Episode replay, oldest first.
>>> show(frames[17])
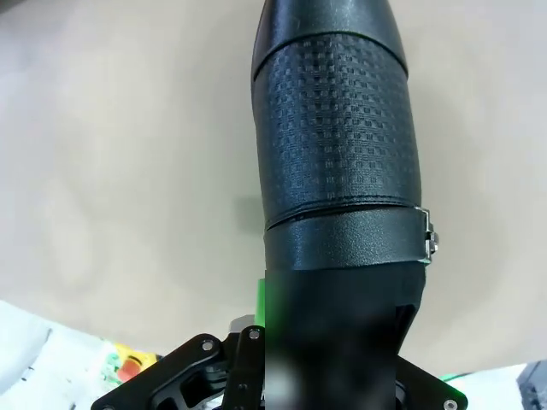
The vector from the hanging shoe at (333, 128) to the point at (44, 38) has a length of 0.26 m.
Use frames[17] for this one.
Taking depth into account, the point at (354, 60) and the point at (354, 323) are 0.10 m apart.
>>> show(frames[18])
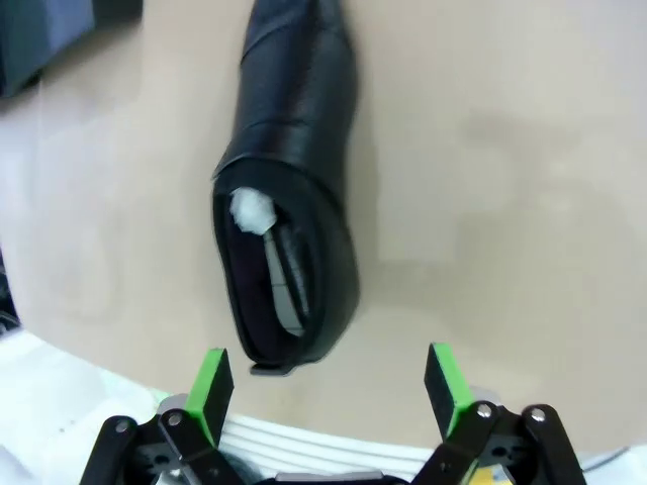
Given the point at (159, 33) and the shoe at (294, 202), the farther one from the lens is the point at (159, 33).
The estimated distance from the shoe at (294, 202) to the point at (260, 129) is 0.04 m.
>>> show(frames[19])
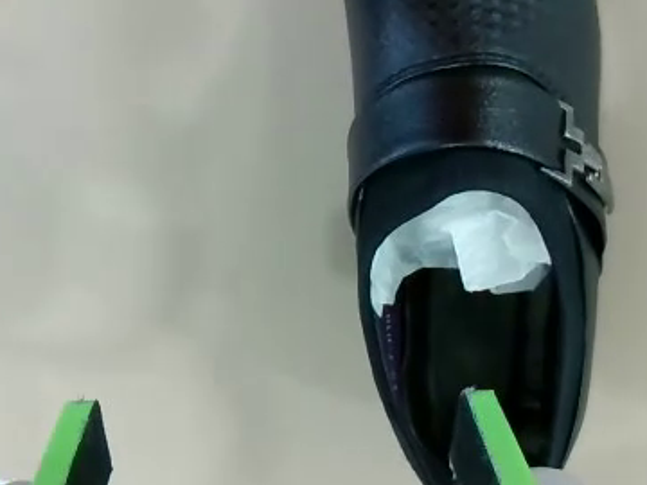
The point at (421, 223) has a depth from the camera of 0.16 m.
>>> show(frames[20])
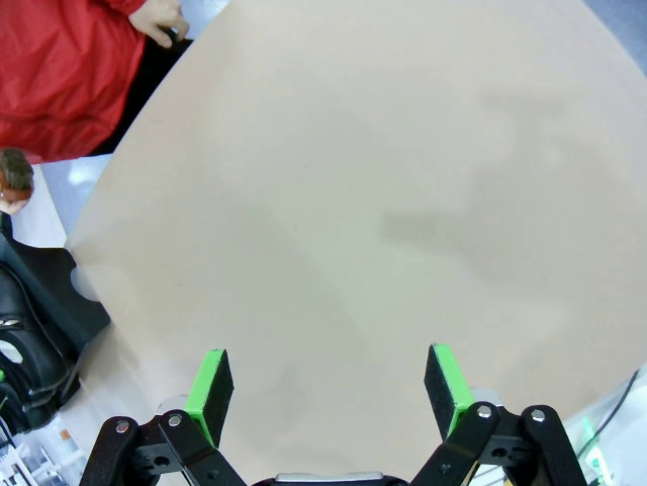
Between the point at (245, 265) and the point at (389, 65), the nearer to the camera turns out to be the point at (389, 65).
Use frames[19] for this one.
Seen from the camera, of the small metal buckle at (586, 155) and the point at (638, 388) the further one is the point at (638, 388).
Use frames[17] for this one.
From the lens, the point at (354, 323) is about 0.10 m away.
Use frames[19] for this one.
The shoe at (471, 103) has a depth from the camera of 0.16 m.
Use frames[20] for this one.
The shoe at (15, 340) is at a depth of 0.42 m.
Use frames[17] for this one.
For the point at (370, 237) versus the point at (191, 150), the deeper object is the point at (191, 150).
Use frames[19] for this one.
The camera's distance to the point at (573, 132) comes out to 0.17 m.
